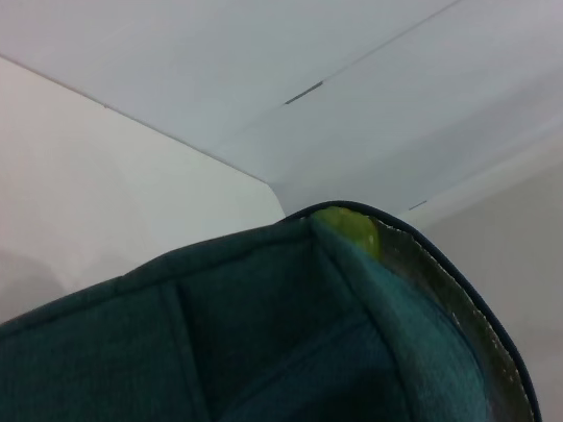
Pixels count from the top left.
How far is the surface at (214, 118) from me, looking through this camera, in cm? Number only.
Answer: 60.8
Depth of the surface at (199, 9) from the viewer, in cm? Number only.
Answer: 44.4
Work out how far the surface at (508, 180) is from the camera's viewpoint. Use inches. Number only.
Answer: 54.7
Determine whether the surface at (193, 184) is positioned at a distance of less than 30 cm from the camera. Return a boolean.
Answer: False
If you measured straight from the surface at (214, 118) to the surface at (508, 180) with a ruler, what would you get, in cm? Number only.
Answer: 96.1
